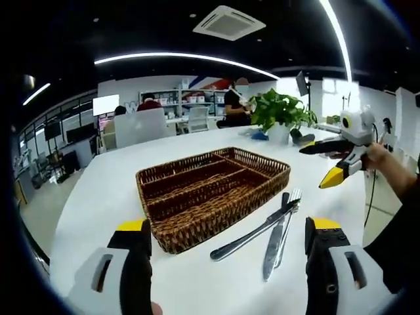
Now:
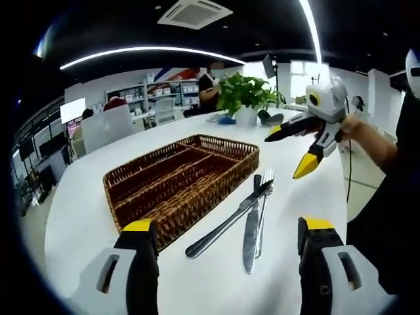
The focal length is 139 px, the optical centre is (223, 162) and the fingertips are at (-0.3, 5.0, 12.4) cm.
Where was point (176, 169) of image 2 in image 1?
[209, 178]
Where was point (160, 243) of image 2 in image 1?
[188, 243]
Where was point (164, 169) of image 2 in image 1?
[198, 176]
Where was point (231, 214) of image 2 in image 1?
[258, 226]
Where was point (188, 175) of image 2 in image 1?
[222, 185]
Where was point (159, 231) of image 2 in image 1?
[190, 232]
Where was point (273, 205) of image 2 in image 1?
[297, 223]
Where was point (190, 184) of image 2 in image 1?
[222, 194]
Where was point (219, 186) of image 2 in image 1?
[251, 199]
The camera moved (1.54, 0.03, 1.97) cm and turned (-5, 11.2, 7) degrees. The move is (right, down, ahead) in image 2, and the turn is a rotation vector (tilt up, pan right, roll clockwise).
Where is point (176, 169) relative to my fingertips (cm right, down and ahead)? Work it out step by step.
Match in image 1: (209, 178)
Lens distortion: small
Without the rotation = (209, 178) rotated by (5, -11.2, -7) degrees = (182, 170)
Disparity in x = 182 - 176 = 6 px, too small to triangulate
Depth by eye ~ 35.5 cm
Right of the camera ~ -12.5 cm
Down from the camera ~ 2.0 cm
Offset = (right, down, depth) - fingertips = (-12.5, 2.0, 35.5) - (-0.3, 5.0, 12.4) = (-12.2, -3.0, 23.1) cm
Is that point where the fingertips would close? no
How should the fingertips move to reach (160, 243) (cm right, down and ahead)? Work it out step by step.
Match in image 1: (188, 243)
Lens distortion: too large to triangulate
Depth by eye ~ 15.5 cm
Right of the camera ~ -8.7 cm
Down from the camera ~ 11.4 cm
Offset = (right, down, depth) - fingertips = (-8.7, 11.4, 15.5) - (-0.3, 5.0, 12.4) = (-8.4, 6.4, 3.1) cm
Is that point where the fingertips would close? no
